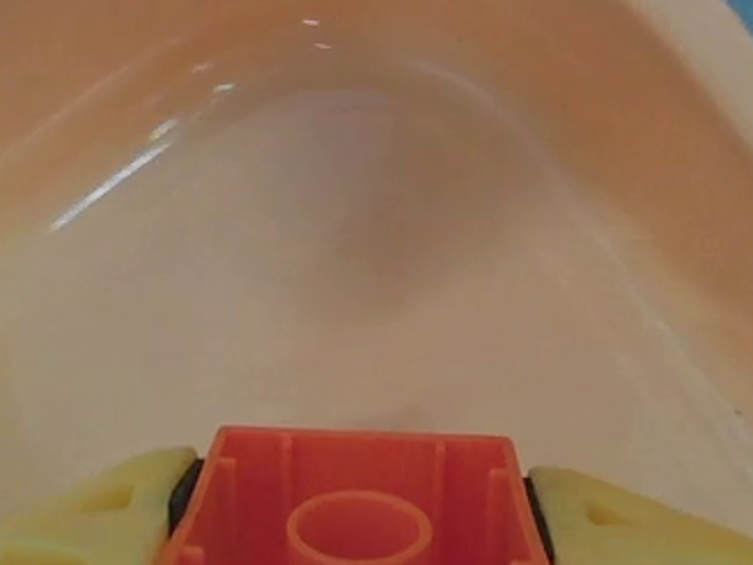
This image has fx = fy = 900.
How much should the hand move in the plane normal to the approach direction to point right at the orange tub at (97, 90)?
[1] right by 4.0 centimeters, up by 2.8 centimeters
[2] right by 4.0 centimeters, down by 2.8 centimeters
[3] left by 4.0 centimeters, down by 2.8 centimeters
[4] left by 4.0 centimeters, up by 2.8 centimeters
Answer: 4
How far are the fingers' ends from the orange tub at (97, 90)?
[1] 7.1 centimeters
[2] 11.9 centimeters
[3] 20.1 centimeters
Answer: 1
